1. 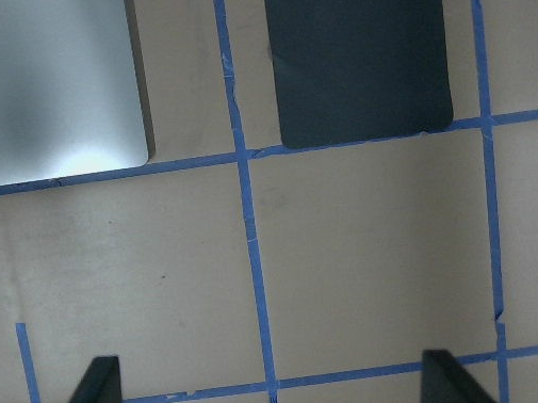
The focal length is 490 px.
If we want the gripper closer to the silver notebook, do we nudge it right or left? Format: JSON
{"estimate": "left"}
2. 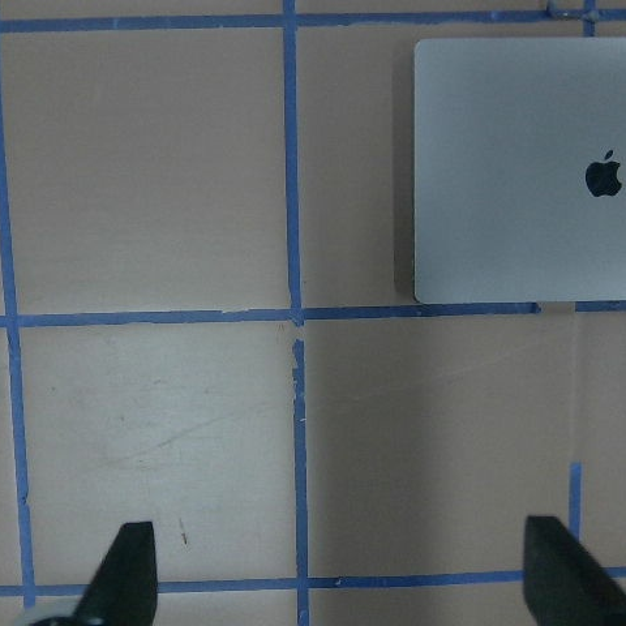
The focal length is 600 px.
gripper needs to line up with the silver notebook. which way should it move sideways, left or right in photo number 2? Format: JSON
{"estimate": "right"}
